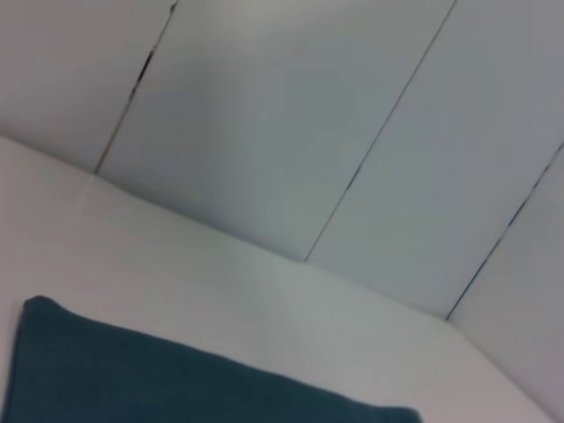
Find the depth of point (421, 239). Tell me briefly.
The depth of point (421, 239) is 42.0 inches.
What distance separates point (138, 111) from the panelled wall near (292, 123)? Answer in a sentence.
Between point (138, 111) and the panelled wall near (292, 123), the distance is 9.7 inches.
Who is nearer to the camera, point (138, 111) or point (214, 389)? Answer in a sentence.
Between point (138, 111) and point (214, 389), the lens is nearest to point (214, 389).
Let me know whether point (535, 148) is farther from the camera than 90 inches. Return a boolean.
False
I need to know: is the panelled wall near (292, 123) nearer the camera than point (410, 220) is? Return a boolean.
True
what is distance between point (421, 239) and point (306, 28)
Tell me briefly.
Between point (421, 239) and point (306, 28), the distance is 18.6 inches.
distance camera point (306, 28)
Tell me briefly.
Along the camera's viewing axis, point (306, 28) is 33.3 inches out.
